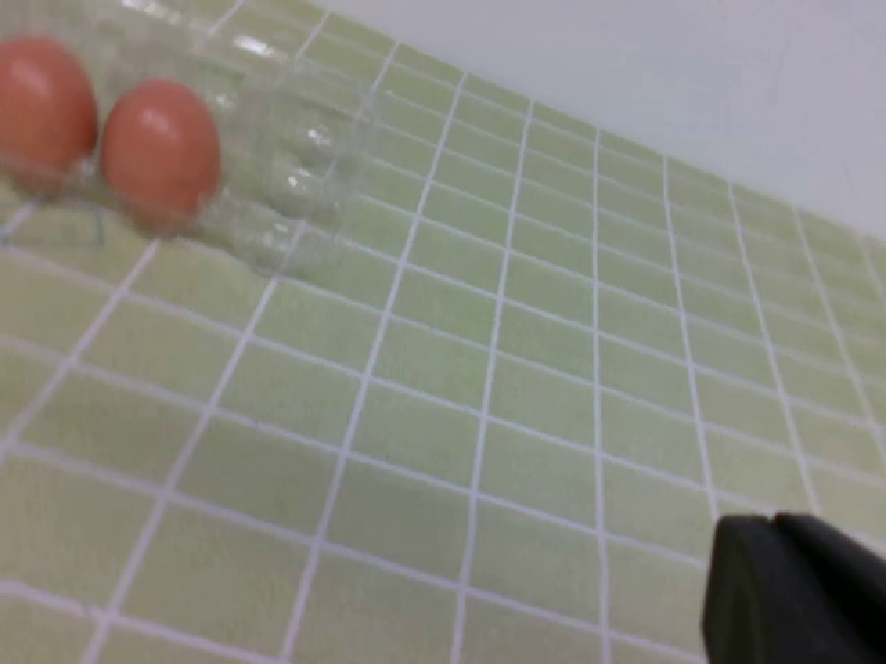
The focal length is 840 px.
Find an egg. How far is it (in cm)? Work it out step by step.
Position in the image: (161, 145)
Opposite edges: (114, 190), (213, 122)
Span in pixels = √((213 - 114)² + (190 - 122)²) = 120 px
Physical span ≈ 4.7 cm
Depth = focal length · physical span / span in pixels = 840 · 4.7 / 120 = 32.9 cm
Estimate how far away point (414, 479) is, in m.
0.30
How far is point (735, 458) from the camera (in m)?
0.37
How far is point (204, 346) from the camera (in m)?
0.31
